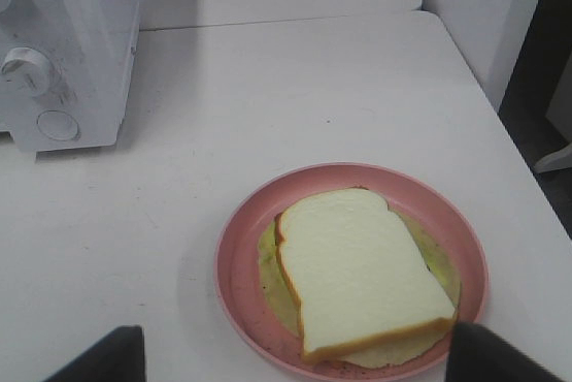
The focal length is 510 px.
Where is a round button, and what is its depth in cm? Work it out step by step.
Position in the image: (56, 124)
Opposite edges: (38, 125), (77, 125)
Span in pixels = 77 - 38 = 39 px
Real span ≈ 3.5 cm
Distance = focal length · real span / span in pixels = 510 · 3.5 / 39 = 45.8 cm
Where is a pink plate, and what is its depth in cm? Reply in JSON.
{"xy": [406, 195], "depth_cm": 46.3}
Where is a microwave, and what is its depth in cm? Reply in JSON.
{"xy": [49, 62], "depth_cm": 43.4}
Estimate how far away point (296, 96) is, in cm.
58.7
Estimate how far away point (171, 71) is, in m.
0.62
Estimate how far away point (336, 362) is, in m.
0.36
